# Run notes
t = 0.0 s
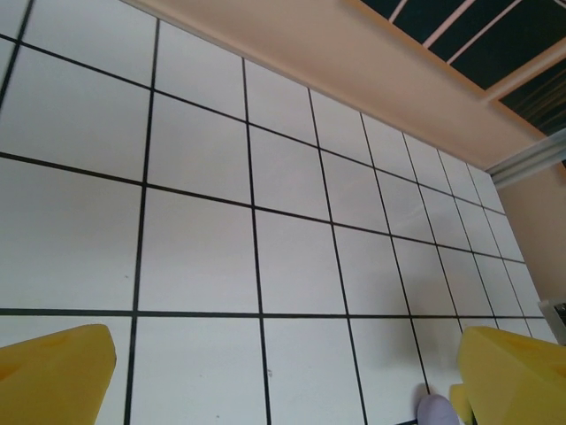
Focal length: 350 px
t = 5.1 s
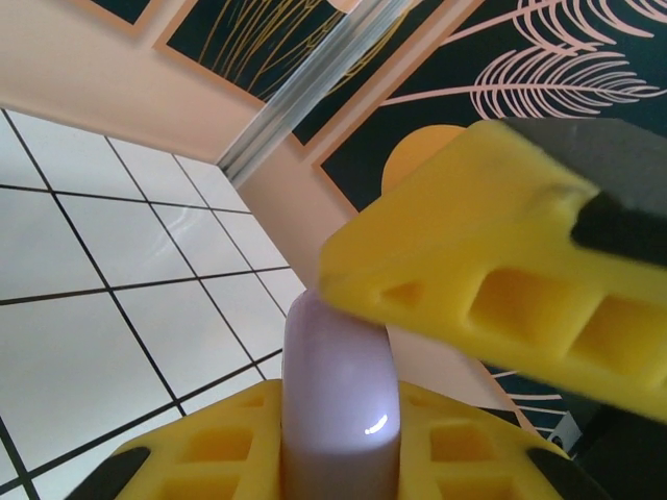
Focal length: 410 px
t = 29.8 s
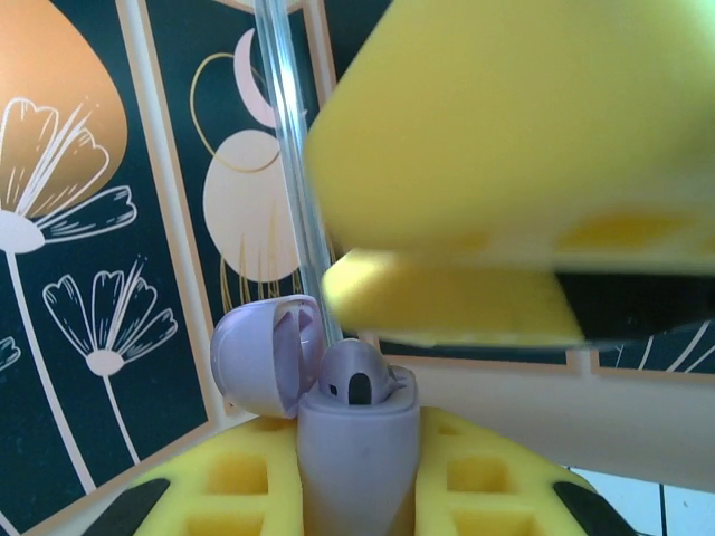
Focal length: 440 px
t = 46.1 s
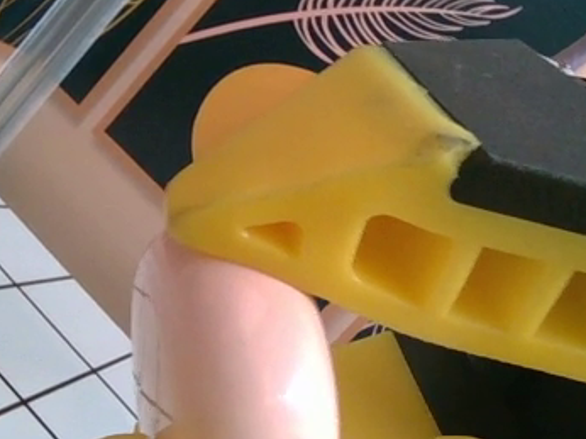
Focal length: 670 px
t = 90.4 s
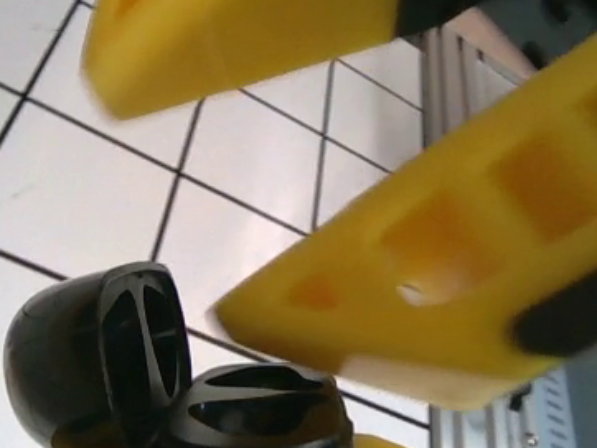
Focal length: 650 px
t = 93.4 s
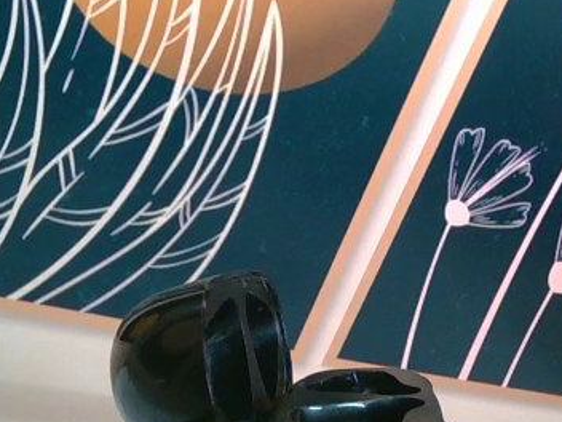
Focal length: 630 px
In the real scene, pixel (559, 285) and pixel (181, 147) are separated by 38.5 centimeters, point to point.
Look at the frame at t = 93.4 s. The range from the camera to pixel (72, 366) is 52.0 centimeters.
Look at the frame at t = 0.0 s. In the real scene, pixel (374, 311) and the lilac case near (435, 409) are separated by 10.6 centimeters, point to point.
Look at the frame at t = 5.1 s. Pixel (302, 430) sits 6.2 centimeters from the camera.
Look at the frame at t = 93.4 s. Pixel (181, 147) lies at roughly 46.5 centimeters from the camera.
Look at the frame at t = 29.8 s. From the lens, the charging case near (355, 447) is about 6.3 centimeters away.
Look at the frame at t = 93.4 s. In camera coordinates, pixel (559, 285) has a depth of 59.3 centimeters.
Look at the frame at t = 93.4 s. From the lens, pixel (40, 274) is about 48.4 centimeters away.
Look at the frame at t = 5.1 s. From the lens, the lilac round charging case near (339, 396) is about 6.3 centimeters away.
